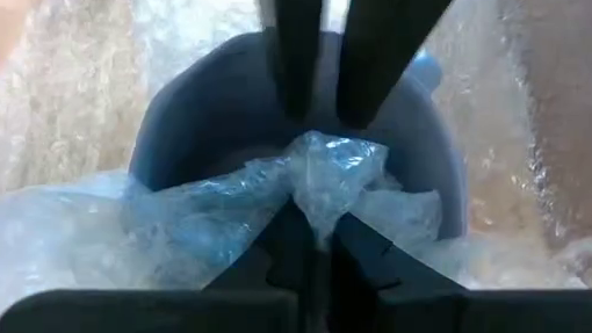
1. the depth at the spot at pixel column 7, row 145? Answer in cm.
15.7
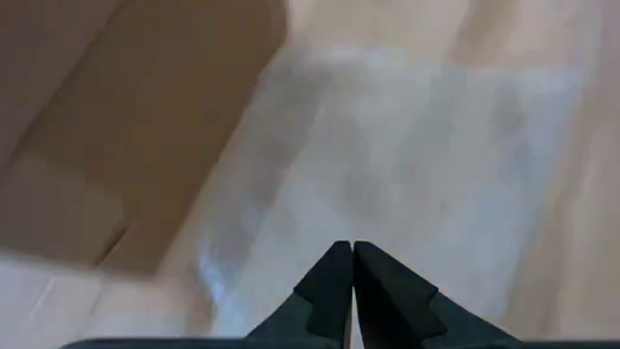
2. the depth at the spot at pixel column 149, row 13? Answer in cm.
18.9
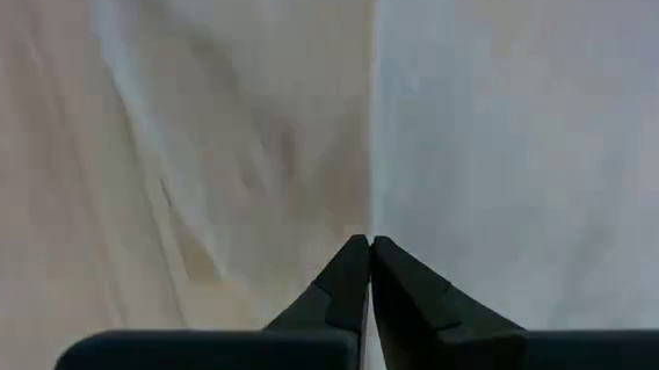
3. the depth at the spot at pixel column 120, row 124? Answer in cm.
10.9
